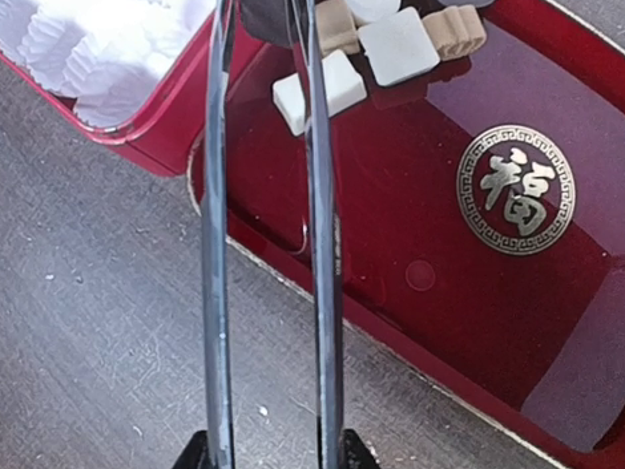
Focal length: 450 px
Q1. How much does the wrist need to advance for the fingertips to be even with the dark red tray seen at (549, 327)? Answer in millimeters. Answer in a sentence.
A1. The dark red tray seen at (549, 327) lies ahead of the gripper tips, along the gripper axis, by 63 mm.

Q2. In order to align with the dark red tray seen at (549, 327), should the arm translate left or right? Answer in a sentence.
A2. From the hand's current position, the dark red tray seen at (549, 327) is to the right.

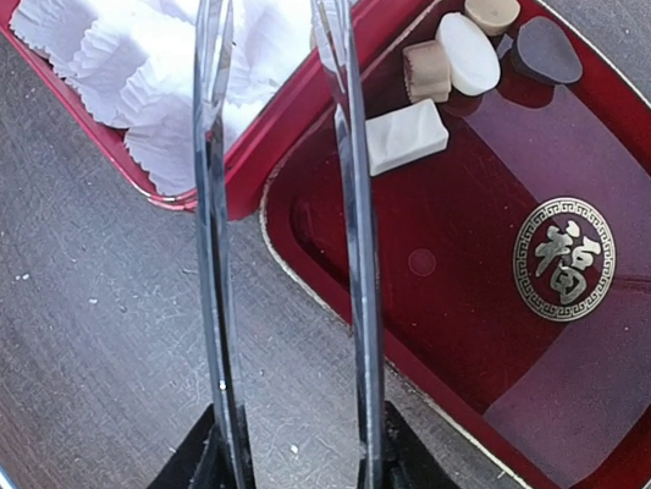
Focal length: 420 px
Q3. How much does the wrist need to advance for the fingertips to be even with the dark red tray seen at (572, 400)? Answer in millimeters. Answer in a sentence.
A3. The dark red tray seen at (572, 400) lies ahead of the gripper tips, along the gripper axis, by 35 mm.

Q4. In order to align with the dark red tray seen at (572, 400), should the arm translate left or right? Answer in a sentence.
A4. From the hand's current position, the dark red tray seen at (572, 400) is to the right.

